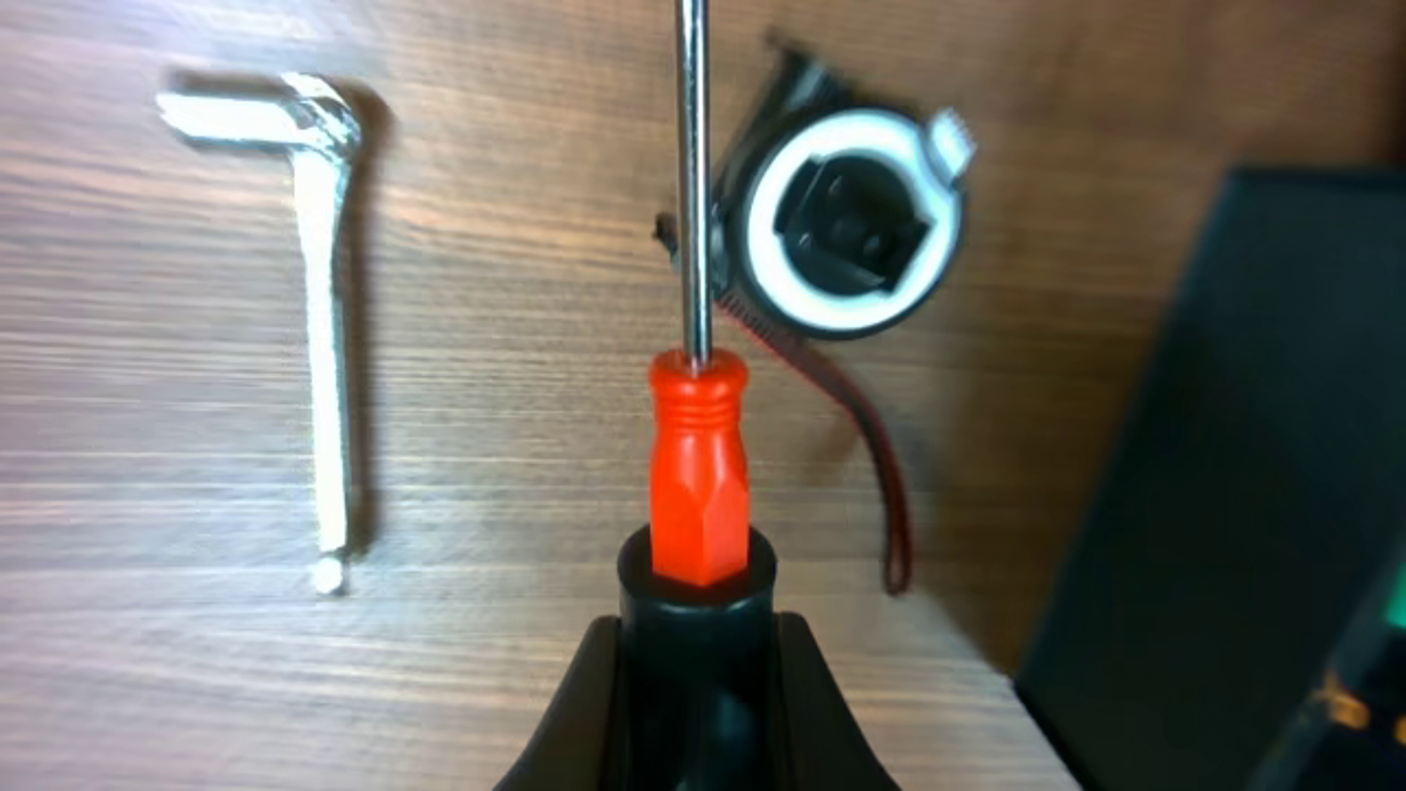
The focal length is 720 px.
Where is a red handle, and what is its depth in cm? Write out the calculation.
Pixel: (699, 497)
Endpoints: (699, 372), (699, 585)
Size in the image = 585 - 372 = 213 px
Physical size ~ 2.3 cm
Distance = focal length * physical size / size in the image = 720 * 2.3 / 213 = 7.8 cm
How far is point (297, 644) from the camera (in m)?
0.210
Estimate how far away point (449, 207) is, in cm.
17.1
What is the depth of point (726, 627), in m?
0.075
